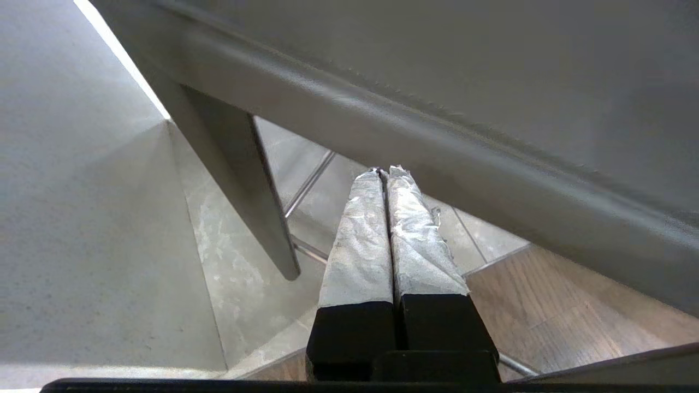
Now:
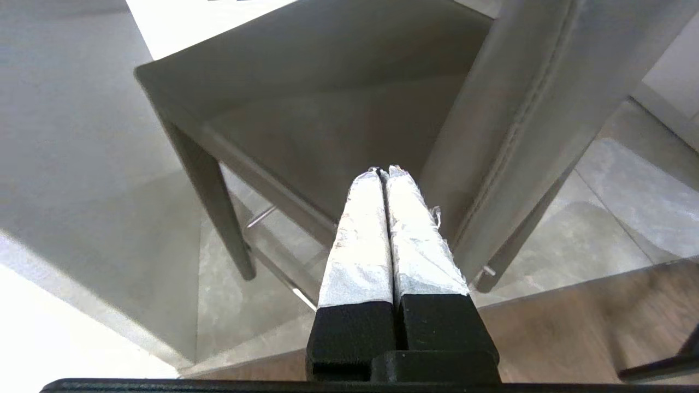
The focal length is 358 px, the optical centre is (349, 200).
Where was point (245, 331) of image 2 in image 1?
[276, 318]
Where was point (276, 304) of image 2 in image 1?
[305, 280]
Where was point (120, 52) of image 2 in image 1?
out of view
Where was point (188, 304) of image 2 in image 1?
[199, 305]
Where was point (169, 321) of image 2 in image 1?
[185, 338]
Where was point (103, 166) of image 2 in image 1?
[16, 157]
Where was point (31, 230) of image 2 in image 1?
out of view
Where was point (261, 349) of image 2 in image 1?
[301, 336]
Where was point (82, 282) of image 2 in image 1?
[38, 363]
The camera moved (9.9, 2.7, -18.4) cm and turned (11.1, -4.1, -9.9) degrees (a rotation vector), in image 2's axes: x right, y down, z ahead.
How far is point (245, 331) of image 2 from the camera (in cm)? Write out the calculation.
Same point in image 1: (276, 318)
Lens distortion: small
Corrected for the turn = (276, 318) rotated by (-11.1, 4.1, 9.9) degrees = (271, 385)
Disparity in y = 385 - 331 = 54 px
Pixels from centre = 385 - 200 = 185 px
Depth = (focal length * move down - pixels from centre * move ahead) / disparity = (358 * 2.7 - 185 * (-18.4)) / 54 = (966.6 - (-3404)) / 54 = 4370.6 / 54 = 80.9 cm
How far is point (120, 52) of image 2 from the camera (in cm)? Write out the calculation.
Same point in image 1: out of view, so can't triangulate
Depth ~ 63.5 cm
